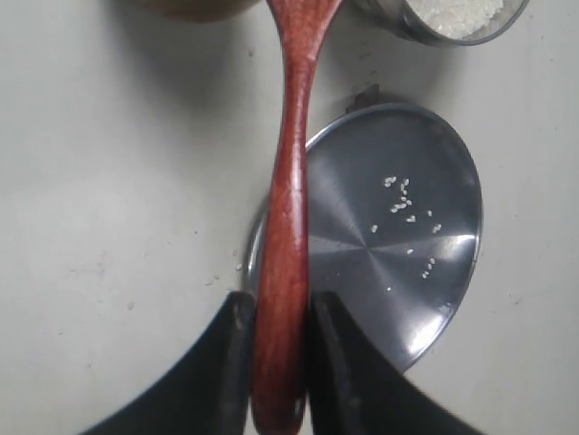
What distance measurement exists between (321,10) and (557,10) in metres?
0.366

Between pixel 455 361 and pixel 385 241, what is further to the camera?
pixel 455 361

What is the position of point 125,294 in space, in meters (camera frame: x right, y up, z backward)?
(-0.084, -0.039, -0.243)

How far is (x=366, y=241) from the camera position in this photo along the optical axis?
327 mm

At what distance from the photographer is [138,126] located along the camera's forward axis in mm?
229

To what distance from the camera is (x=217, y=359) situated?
0.084 meters

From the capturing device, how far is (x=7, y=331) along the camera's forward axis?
216mm

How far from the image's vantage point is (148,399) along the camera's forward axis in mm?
72

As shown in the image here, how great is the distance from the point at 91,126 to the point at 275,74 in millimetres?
103

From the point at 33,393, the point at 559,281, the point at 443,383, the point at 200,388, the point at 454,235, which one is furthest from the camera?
the point at 559,281

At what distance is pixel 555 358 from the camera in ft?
1.716

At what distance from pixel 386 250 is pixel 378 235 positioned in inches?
0.59

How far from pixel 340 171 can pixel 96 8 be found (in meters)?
0.162

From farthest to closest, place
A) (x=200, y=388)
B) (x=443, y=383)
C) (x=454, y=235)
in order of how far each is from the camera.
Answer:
1. (x=443, y=383)
2. (x=454, y=235)
3. (x=200, y=388)

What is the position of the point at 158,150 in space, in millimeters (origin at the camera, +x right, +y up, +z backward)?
(-66, 34, -237)

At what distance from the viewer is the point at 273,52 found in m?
0.260

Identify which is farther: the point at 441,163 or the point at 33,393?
the point at 441,163

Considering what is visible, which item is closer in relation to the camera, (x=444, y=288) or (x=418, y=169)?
(x=418, y=169)

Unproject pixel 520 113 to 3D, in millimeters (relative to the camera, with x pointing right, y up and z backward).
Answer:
(193, 87, -397)

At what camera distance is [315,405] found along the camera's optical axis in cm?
10.3

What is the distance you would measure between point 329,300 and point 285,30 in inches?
2.89

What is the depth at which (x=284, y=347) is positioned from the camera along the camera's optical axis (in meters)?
0.104

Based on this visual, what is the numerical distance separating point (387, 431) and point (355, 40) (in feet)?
0.872
